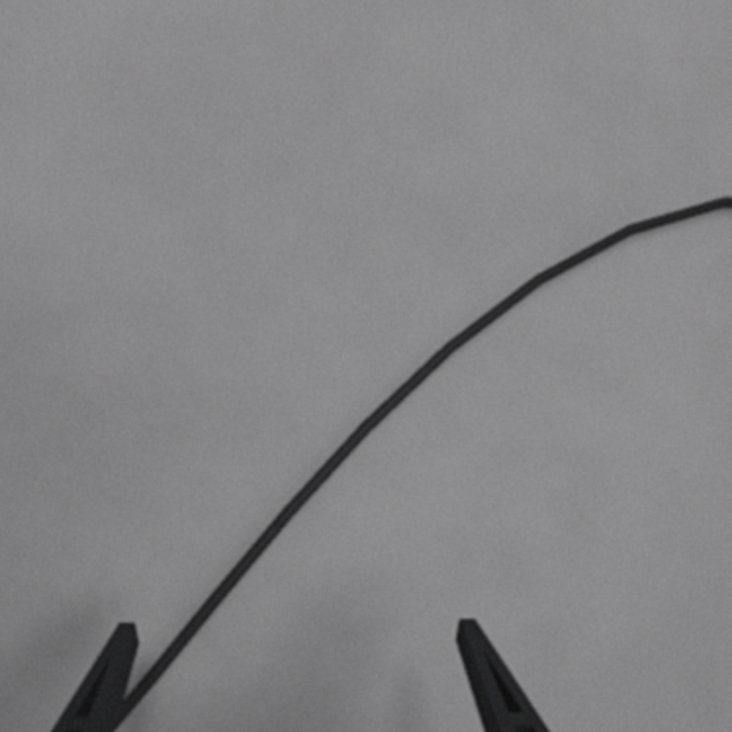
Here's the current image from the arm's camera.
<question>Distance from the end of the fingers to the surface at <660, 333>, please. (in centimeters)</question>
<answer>13.5</answer>
